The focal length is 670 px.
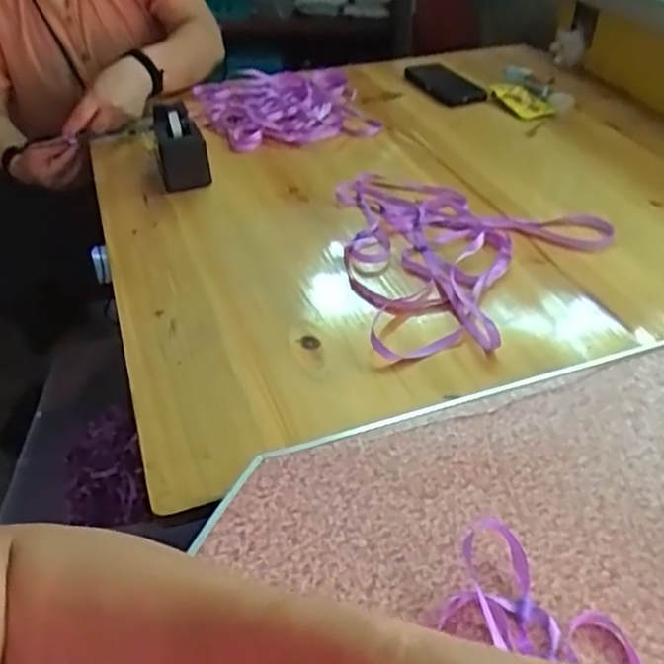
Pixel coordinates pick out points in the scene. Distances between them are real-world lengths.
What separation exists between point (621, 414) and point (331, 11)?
65.64 inches

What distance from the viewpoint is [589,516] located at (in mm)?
456

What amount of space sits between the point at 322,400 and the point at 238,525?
6.94 inches

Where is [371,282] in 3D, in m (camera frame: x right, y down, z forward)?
(0.043, -0.054, 0.729)

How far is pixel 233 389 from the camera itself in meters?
0.606

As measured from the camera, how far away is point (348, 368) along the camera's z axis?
62.1 centimetres

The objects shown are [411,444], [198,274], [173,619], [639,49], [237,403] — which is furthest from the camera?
[639,49]

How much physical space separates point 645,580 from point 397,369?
0.275m

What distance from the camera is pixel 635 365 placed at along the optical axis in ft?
1.847

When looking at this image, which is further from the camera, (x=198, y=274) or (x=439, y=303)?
(x=198, y=274)

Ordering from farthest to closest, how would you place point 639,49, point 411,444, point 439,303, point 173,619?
point 639,49, point 439,303, point 411,444, point 173,619

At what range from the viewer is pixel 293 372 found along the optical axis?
24.58 inches

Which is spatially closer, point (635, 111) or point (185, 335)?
point (185, 335)

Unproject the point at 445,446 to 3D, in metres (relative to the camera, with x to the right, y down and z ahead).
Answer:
(0.086, 0.086, 0.506)

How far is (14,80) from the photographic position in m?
1.702

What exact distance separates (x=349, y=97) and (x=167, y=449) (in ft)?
2.285

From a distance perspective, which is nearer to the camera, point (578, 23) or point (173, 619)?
point (173, 619)

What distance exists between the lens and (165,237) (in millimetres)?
818

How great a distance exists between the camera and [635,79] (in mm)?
1013

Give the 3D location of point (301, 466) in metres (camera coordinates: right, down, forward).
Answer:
(-0.022, 0.100, 0.497)

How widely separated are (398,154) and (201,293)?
0.381 m

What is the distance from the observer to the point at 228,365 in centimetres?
62.5

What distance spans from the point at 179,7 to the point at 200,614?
3.362 ft
